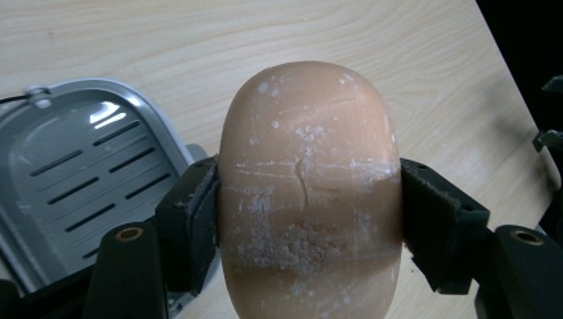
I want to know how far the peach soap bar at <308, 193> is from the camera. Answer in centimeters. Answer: 8cm from the camera.
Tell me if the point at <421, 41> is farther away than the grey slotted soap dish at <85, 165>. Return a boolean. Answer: True
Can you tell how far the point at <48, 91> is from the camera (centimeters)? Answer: It's about 14cm away.
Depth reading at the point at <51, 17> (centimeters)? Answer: I'd say 18cm.
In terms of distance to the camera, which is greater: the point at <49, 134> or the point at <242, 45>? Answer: The point at <242, 45>.
